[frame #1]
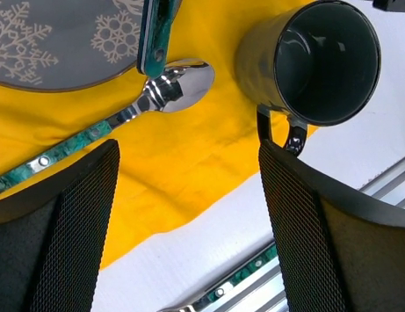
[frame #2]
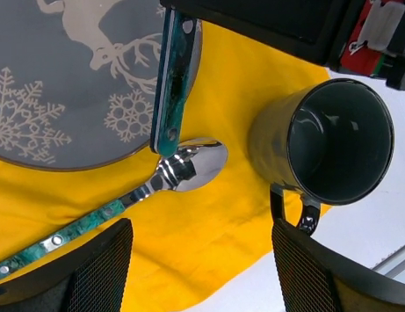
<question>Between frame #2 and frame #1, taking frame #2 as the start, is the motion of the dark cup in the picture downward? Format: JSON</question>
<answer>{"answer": "no"}</answer>
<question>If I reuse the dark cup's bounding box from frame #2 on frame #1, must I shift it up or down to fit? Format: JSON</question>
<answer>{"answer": "up"}</answer>
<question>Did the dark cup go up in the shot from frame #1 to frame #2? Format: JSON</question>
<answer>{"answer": "no"}</answer>
